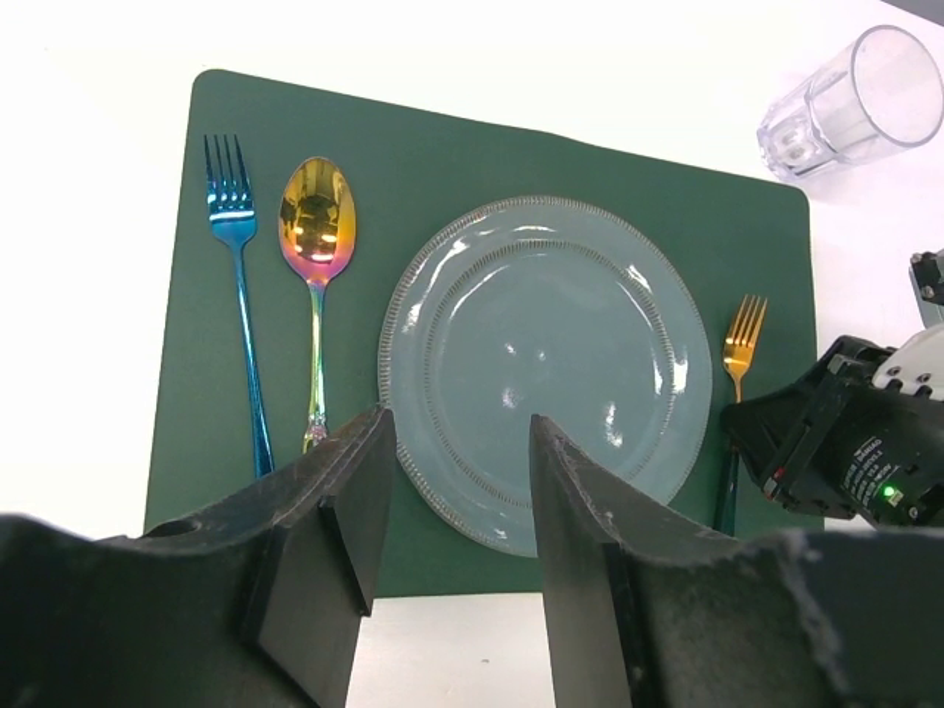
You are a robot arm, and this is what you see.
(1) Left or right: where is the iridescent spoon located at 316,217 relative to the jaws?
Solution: Left.
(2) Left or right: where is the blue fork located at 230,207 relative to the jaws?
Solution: Left.
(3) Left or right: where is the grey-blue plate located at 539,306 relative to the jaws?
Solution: Right.
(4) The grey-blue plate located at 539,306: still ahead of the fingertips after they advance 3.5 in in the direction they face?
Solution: Yes.
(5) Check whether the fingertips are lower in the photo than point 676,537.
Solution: No.
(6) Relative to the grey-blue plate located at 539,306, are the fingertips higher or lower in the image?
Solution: Lower.
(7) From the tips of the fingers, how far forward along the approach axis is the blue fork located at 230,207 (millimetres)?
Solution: Around 183 mm.
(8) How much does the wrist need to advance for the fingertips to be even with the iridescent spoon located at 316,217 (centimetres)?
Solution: Around 17.5 cm.
